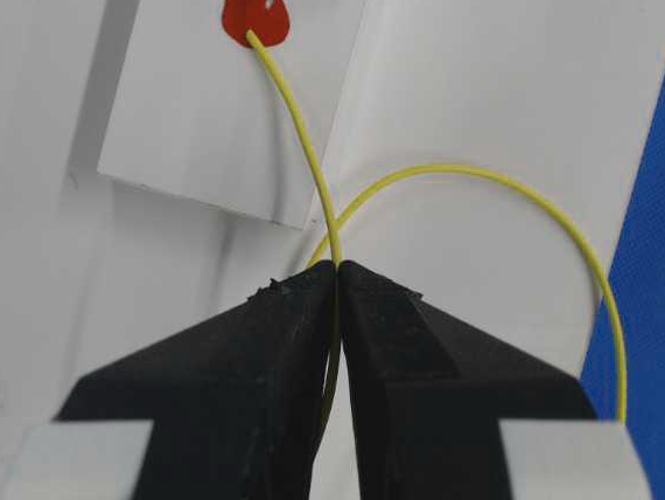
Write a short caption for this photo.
A black gripper closes around a thin yellow cord above a white surface.

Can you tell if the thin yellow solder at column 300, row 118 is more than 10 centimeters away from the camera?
Yes

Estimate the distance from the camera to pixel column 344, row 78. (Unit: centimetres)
19.2

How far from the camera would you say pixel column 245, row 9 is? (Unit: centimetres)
18.8

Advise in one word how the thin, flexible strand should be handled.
Gently

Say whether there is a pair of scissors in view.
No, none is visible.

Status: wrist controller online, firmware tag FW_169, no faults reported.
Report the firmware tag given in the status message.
The firmware tag is FW_169.

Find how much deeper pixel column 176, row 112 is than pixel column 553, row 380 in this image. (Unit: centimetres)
11.3

